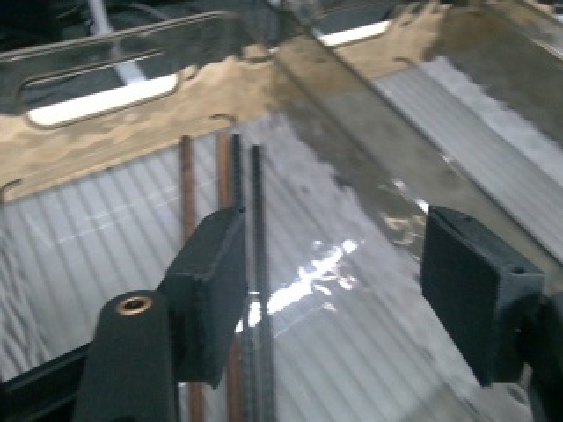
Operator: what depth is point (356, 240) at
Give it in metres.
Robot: It's about 0.20 m away.
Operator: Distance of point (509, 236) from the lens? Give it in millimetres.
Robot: Maybe 156 mm.
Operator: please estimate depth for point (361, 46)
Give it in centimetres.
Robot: 31 cm or so.
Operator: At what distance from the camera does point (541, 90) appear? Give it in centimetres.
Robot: Roughly 26 cm.
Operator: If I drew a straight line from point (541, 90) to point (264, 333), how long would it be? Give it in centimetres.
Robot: 25 cm or so.
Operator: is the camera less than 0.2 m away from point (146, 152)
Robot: nope
